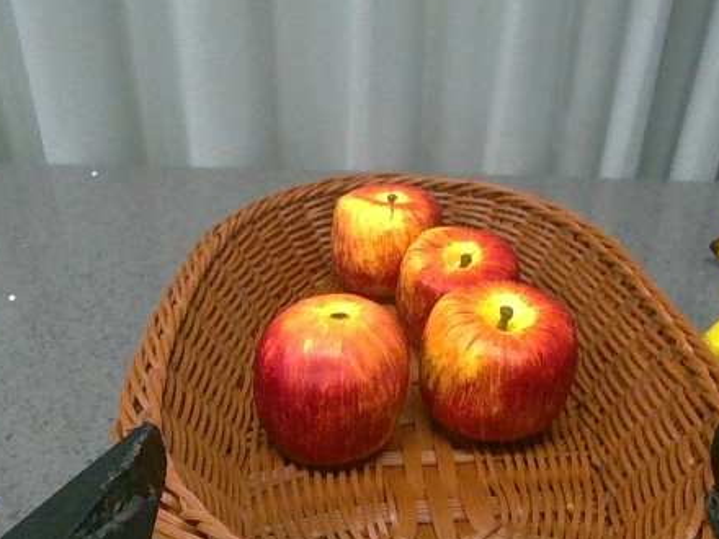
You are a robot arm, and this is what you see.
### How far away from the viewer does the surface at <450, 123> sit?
Depth: 0.687 meters.

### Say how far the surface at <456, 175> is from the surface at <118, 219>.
About 0.346 meters apart.

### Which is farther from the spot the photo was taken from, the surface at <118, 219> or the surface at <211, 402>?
It's the surface at <118, 219>.

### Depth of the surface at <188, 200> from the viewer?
The surface at <188, 200> sits about 0.599 meters away.

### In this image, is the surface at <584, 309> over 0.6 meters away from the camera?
Nope.

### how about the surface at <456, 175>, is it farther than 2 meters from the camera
Nope.

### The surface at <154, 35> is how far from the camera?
The surface at <154, 35> sits about 0.654 meters away.

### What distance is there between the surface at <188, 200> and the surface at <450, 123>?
That's roughly 0.280 meters.

